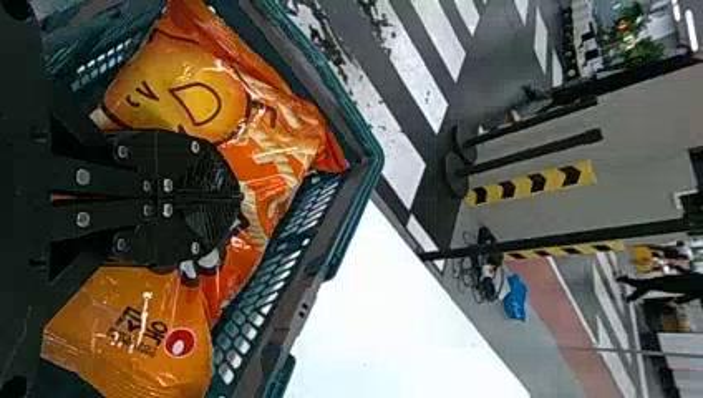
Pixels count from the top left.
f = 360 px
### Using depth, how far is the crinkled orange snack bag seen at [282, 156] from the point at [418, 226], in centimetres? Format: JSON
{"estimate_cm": 183.5}

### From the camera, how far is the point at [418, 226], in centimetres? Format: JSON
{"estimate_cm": 207.7}

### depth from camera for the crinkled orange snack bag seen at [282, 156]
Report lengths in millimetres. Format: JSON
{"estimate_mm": 308}

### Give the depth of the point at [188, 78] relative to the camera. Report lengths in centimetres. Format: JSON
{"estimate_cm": 25.4}

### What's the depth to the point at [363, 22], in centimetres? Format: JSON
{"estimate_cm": 207.2}

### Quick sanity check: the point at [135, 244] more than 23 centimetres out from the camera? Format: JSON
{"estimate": false}

